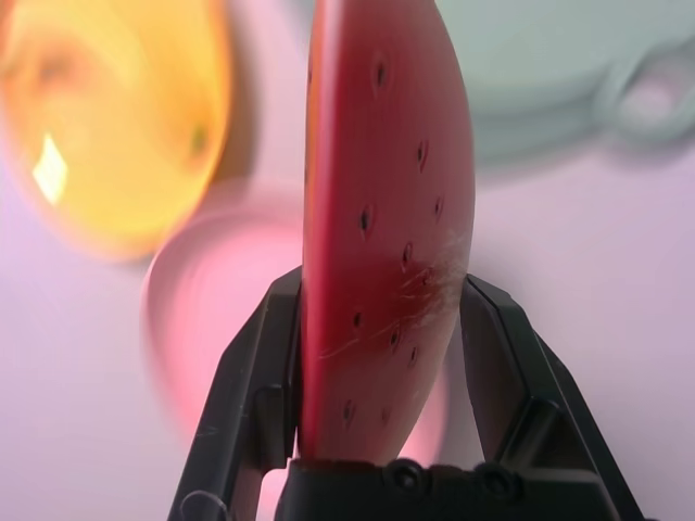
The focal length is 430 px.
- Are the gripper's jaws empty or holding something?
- Holding something
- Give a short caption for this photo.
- Black gripper holding a toy watermelon slice
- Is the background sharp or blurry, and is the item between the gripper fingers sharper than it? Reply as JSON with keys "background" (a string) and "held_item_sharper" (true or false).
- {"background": "blurry", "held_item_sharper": true}
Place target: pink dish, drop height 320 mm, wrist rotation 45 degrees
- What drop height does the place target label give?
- The label gives a drop height of 320 mm.
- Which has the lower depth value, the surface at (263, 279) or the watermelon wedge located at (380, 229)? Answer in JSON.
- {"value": "watermelon wedge located at (380, 229)"}
